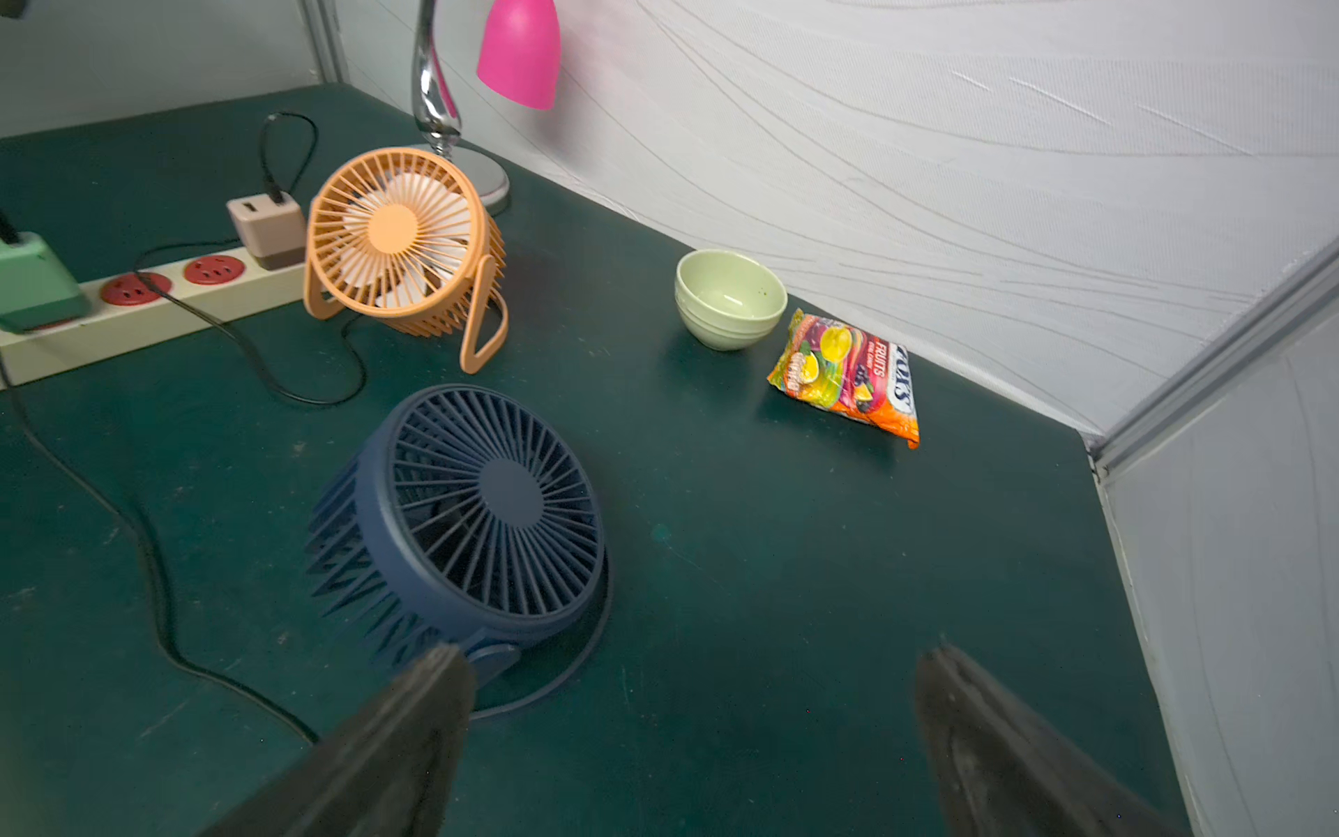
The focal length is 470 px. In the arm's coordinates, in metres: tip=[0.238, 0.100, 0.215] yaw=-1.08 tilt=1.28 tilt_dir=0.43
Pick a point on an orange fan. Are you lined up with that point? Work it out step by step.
Orange fan: pixel (406, 254)
Where the gripper would land if lowered vertically: (596, 835)
Error right in the image ≈ -0.200 m
Error up in the image ≈ 0.304 m
Image right, in the arm's axes = (cos(yaw), sin(yaw)) = (cos(-1.08), sin(-1.08)) = (0.471, -0.882)
Image up, in the arm's axes = (-sin(yaw), cos(yaw)) = (0.882, 0.471)
Move = error right × image right + error up × image up = -0.200 × (0.471, -0.882) + 0.304 × (0.882, 0.471) = (0.174, 0.320) m
New position = tip + move = (0.238, 0.100) + (0.174, 0.320) = (0.412, 0.420) m
Distance to move = √(0.174² + 0.320²) = 0.364 m
Lined up (within 0.02 m)? 0.364 ≥ 0.02, so no
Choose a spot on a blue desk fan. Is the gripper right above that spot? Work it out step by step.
Blue desk fan: pixel (457, 533)
Where the gripper would land if lowered vertically: (596, 835)
Error right in the image ≈ -0.084 m
Error up in the image ≈ 0.080 m
Image right, in the arm's axes = (cos(yaw), sin(yaw)) = (cos(-1.08), sin(-1.08)) = (0.471, -0.882)
Image up, in the arm's axes = (-sin(yaw), cos(yaw)) = (0.882, 0.471)
Move = error right × image right + error up × image up = -0.084 × (0.471, -0.882) + 0.080 × (0.882, 0.471) = (0.031, 0.112) m
New position = tip + move = (0.238, 0.100) + (0.031, 0.112) = (0.269, 0.212) m
Distance to move = √(0.031² + 0.112²) = 0.116 m
Lined up (within 0.02 m)? 0.116 ≥ 0.02, so no
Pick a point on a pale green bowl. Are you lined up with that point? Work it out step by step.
Pale green bowl: pixel (736, 323)
Where the gripper would land if lowered vertically: (596, 835)
Error right in the image ≈ 0.077 m
Error up in the image ≈ 0.348 m
Image right, in the arm's axes = (cos(yaw), sin(yaw)) = (cos(-1.08), sin(-1.08)) = (0.471, -0.882)
Image up, in the arm's axes = (-sin(yaw), cos(yaw)) = (0.882, 0.471)
Move = error right × image right + error up × image up = 0.077 × (0.471, -0.882) + 0.348 × (0.882, 0.471) = (0.343, 0.096) m
New position = tip + move = (0.238, 0.100) + (0.343, 0.096) = (0.581, 0.196) m
Distance to move = √(0.343² + 0.096²) = 0.356 m
Lined up (within 0.02 m)? 0.356 ≥ 0.02, so no
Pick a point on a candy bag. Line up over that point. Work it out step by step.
Candy bag: pixel (844, 370)
Where the gripper would land if lowered vertically: (596, 835)
Error right in the image ≈ 0.192 m
Error up in the image ≈ 0.332 m
Image right, in the arm's axes = (cos(yaw), sin(yaw)) = (cos(-1.08), sin(-1.08)) = (0.471, -0.882)
Image up, in the arm's axes = (-sin(yaw), cos(yaw)) = (0.882, 0.471)
Move = error right × image right + error up × image up = 0.192 × (0.471, -0.882) + 0.332 × (0.882, 0.471) = (0.383, -0.013) m
New position = tip + move = (0.238, 0.100) + (0.383, -0.013) = (0.621, 0.087) m
Distance to move = √(0.383² + (-0.013)²) = 0.383 m
Lined up before moving (within 0.02 m)? 0.383 ≥ 0.02, so no
